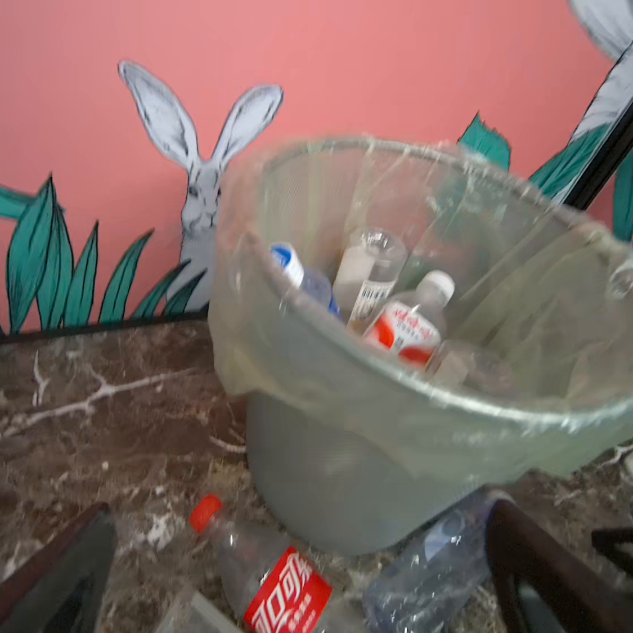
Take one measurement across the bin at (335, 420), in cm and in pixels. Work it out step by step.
True size ≈ 26.2 cm
Opposite edges: (379, 140), (494, 482)
Apparent size = √((494 - 379)² + (482 - 140)²) = 361 px
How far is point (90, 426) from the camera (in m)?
0.408
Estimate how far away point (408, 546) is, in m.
0.377
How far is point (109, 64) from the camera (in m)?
0.353
